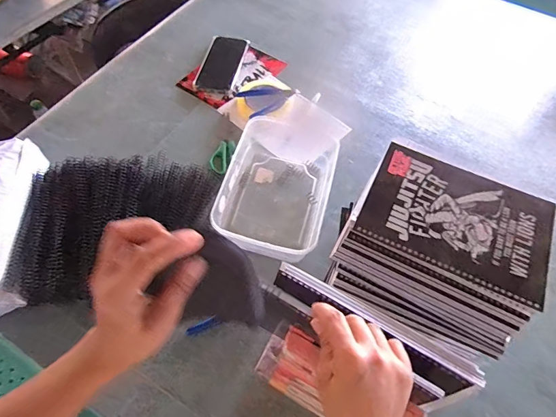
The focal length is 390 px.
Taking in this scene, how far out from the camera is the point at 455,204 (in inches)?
18.61

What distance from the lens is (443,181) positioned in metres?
0.490

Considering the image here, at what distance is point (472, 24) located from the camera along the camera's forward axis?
107.5 centimetres

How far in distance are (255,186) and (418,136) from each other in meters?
0.328

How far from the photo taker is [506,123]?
81.6 cm

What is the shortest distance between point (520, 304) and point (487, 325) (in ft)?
0.152

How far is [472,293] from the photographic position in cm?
43.9

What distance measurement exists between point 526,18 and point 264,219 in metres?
0.925

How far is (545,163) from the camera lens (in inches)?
29.74

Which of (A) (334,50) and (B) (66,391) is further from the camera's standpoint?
(A) (334,50)

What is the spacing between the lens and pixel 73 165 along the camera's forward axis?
23.02 inches

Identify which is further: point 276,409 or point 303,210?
point 303,210

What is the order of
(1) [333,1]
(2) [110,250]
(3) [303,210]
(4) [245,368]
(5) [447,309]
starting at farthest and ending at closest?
(1) [333,1]
(3) [303,210]
(4) [245,368]
(5) [447,309]
(2) [110,250]

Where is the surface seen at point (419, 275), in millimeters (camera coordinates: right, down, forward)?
(157, 75, 457)

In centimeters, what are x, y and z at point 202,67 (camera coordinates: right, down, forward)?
(-16.1, -29.9, 82.5)

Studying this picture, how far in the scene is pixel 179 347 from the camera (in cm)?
53.1

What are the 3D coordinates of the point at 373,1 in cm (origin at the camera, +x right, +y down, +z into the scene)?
(25.1, -55.5, 107.8)

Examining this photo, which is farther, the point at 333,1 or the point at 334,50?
the point at 333,1

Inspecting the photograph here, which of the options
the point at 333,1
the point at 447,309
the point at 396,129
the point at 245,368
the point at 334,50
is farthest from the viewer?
the point at 333,1

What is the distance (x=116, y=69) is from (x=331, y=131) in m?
0.482

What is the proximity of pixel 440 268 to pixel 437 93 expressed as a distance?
0.524 meters

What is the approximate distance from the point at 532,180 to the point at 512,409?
0.393m

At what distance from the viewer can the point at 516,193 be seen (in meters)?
0.499
